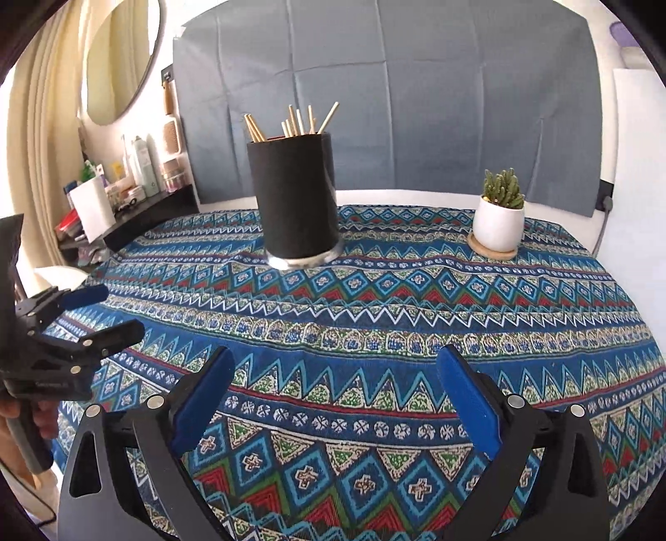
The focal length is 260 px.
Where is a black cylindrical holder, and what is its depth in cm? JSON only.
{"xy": [296, 194], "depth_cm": 28.3}
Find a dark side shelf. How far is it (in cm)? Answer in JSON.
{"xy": [137, 208], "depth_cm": 56.0}
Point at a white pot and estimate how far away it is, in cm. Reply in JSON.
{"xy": [500, 217], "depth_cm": 27.8}
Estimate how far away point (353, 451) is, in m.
0.14
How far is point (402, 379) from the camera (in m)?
0.18
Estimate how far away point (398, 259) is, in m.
0.33
